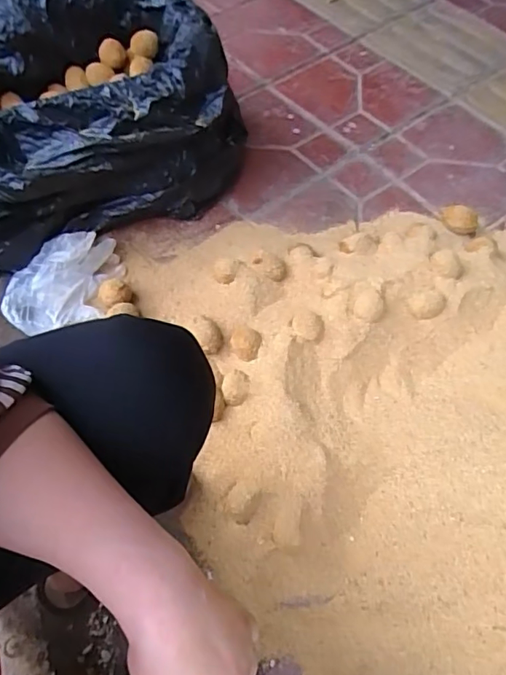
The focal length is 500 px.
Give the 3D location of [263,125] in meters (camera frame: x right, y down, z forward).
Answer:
(0.022, -0.447, 1.148)

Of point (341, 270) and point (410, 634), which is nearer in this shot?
point (410, 634)

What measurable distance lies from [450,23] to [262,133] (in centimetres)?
64.8

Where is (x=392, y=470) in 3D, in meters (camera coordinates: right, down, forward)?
(0.198, 0.195, 0.709)

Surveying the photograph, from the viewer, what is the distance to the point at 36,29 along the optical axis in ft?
3.207

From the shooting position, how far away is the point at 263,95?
122.6 cm

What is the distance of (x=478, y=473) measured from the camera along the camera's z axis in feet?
2.146

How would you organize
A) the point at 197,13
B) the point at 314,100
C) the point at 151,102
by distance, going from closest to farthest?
the point at 151,102, the point at 197,13, the point at 314,100

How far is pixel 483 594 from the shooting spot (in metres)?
0.582

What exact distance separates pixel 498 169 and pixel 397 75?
0.345 m

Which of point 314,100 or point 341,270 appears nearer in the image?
point 341,270

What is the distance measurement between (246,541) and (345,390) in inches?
11.23

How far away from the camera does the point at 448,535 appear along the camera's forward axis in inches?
24.59

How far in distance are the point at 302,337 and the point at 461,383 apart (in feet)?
0.859

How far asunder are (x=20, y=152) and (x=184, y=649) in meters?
0.790

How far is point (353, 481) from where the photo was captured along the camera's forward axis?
70.3cm

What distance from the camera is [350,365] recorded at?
815mm

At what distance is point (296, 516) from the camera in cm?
66.1

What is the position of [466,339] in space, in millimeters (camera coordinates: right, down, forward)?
(355, 11, 857)

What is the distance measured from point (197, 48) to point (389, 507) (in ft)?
2.499

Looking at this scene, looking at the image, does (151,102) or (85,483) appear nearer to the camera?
(85,483)

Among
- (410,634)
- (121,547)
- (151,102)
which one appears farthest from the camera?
(151,102)

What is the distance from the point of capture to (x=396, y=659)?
1.942 feet
